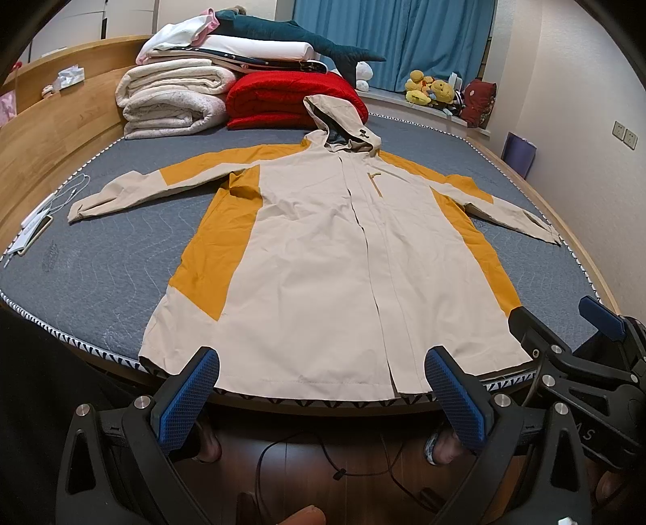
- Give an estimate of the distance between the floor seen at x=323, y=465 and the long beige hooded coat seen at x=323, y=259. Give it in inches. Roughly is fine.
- ~19 in.
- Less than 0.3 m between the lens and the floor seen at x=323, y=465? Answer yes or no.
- No.
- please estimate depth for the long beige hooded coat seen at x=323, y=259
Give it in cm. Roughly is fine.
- ~37 cm.
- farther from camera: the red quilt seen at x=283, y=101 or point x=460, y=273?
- The red quilt seen at x=283, y=101.
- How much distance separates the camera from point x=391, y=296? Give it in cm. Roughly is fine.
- ~34 cm.
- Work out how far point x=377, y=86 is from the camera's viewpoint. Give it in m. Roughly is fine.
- ~1.61 m.
